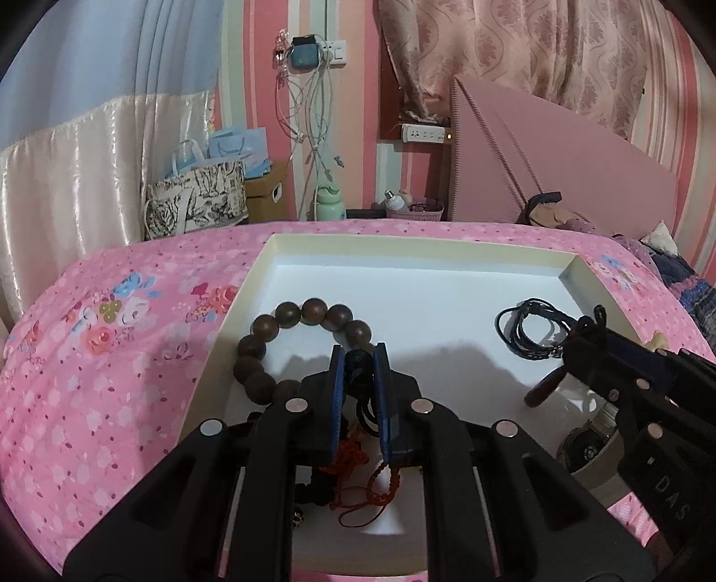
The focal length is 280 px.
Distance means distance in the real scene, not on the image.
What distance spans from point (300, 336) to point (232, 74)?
3.026ft

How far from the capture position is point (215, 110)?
0.703m

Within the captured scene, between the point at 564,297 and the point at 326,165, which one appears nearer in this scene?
the point at 564,297

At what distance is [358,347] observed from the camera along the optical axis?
0.174m

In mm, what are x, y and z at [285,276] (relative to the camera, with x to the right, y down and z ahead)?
(-65, -9, 246)

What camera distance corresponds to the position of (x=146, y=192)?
44.0 cm

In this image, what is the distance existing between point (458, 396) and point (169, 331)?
22.1cm

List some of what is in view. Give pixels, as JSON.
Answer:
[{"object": "pink floral bedspread", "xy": [112, 358]}]

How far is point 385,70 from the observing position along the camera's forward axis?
2.218 feet

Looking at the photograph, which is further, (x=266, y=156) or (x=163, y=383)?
(x=266, y=156)

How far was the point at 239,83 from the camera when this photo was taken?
660mm

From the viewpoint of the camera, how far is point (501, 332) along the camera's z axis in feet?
0.635

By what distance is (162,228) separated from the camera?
0.485 m

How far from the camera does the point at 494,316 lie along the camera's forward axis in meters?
0.210

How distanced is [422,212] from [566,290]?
0.682 meters

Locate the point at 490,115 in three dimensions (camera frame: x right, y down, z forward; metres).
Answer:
(0.430, -0.549, 0.694)

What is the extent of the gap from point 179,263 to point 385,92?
809 millimetres

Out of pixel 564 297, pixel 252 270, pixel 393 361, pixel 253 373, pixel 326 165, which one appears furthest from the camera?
pixel 326 165
